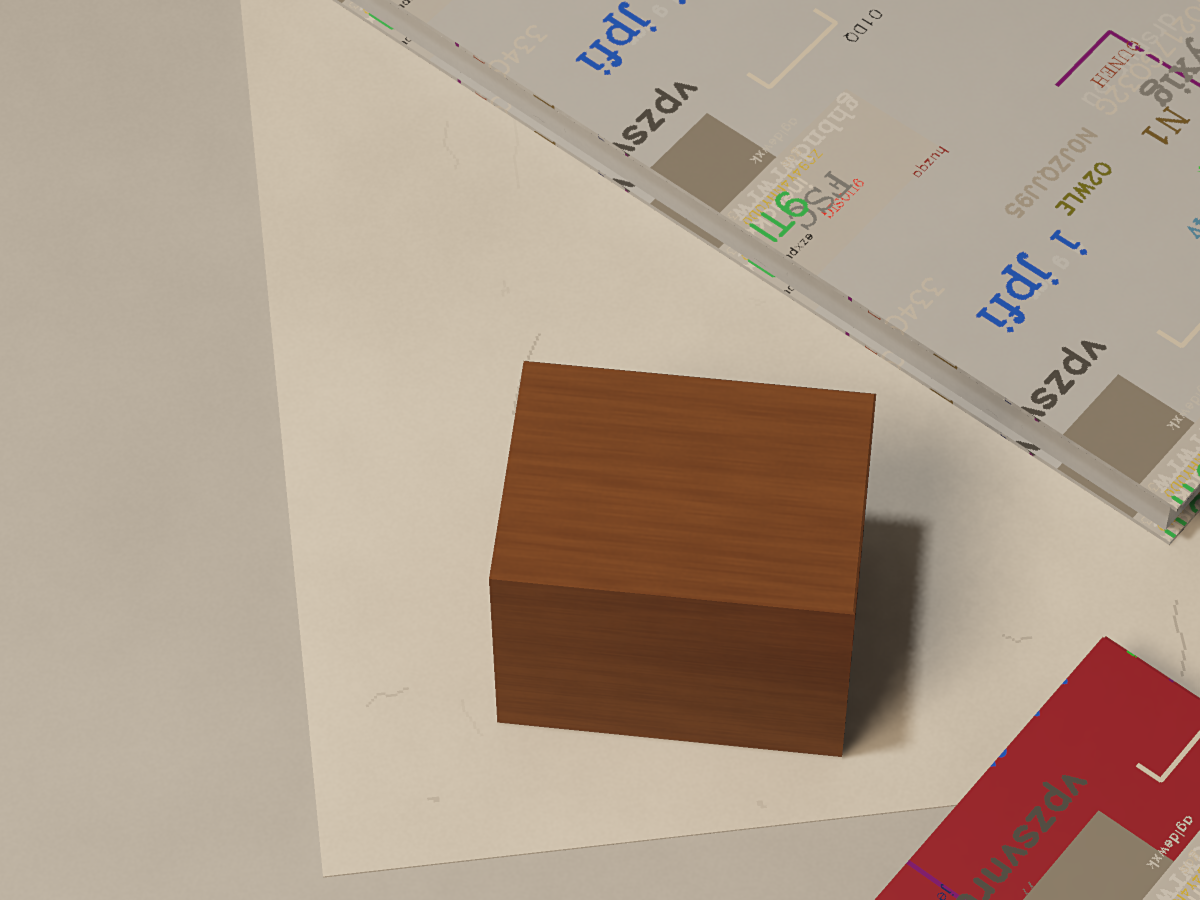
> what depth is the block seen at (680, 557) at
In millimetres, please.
600 millimetres
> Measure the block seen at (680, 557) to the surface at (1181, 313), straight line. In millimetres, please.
118 millimetres
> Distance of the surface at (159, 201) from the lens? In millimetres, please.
697 millimetres
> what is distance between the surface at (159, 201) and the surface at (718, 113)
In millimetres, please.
102 millimetres
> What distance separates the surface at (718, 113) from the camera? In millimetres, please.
693 millimetres
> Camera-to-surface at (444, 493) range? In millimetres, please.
661 millimetres
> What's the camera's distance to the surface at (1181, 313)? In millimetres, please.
667 millimetres
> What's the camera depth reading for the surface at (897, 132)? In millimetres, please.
690 millimetres
